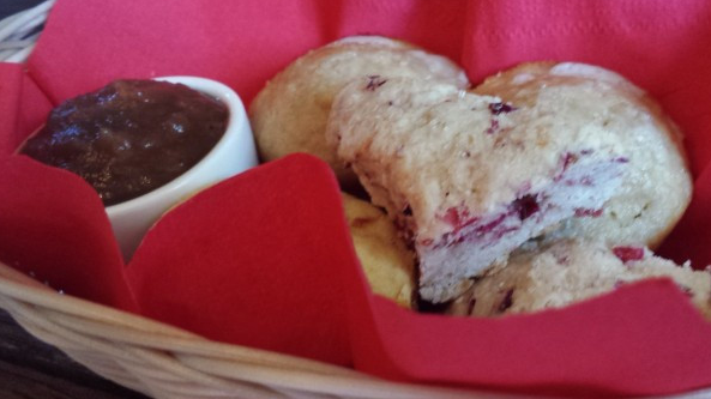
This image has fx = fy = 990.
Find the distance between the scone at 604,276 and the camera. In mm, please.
It's roughly 231mm from the lens.
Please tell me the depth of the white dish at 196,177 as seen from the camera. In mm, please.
I'd say 275mm.
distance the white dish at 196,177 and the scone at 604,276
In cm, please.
Just about 11.4cm.
